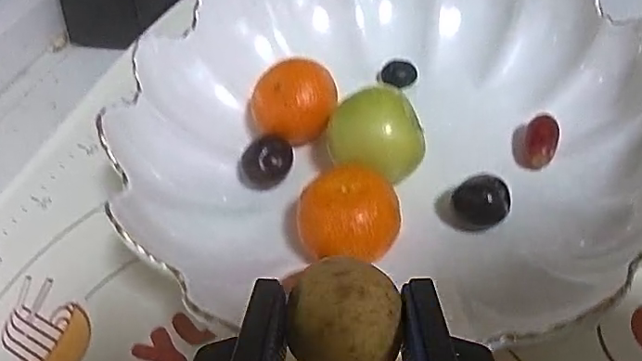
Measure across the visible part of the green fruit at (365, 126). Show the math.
Real size ≈ 4.6 cm
Opposite edges: (332, 115), (424, 145)
Size in the image = sqrt((424 - 332)^2 + (145 - 115)^2) = 97 px
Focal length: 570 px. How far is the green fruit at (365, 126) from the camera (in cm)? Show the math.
Distance from the camera = focal length * real size / size in the image = 570 * 4.6 / 97 = 27.0 cm
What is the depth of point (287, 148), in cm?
29.2
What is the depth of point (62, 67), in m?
0.423
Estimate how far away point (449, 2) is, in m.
0.358
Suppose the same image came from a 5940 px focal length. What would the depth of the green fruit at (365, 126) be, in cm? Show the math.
Distance from the camera = focal length * real size / size in the image = 5940 * 4.6 / 97 = 281.7 cm
